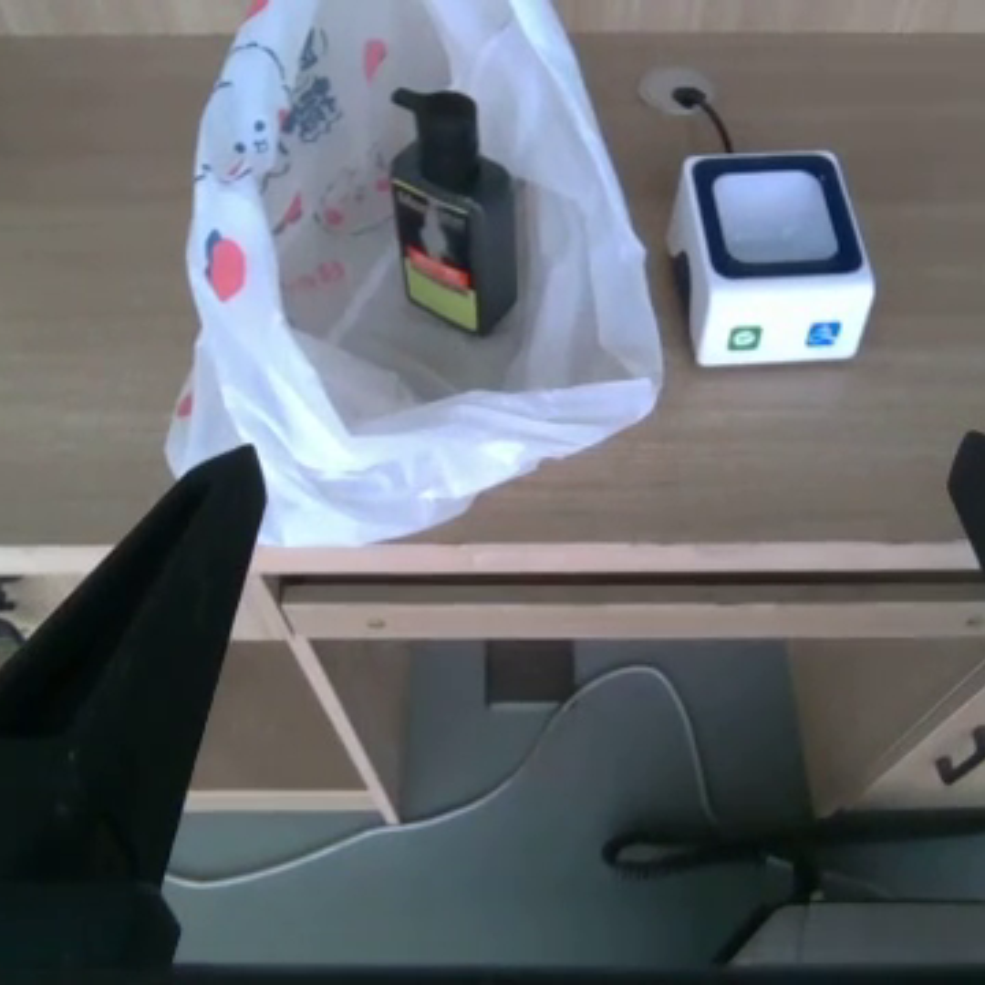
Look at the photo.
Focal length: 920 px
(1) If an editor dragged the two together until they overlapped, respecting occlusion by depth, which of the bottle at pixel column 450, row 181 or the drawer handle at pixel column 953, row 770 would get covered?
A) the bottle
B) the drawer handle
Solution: B)
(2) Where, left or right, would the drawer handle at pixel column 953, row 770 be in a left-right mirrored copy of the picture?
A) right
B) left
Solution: B)
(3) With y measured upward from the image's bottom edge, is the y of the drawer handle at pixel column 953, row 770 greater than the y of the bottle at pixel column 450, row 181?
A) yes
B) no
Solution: B)
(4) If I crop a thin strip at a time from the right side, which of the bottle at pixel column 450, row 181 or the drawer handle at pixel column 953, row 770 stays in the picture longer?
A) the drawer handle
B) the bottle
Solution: B)
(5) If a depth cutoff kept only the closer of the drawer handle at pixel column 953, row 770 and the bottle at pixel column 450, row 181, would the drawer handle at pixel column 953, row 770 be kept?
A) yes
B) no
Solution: B)
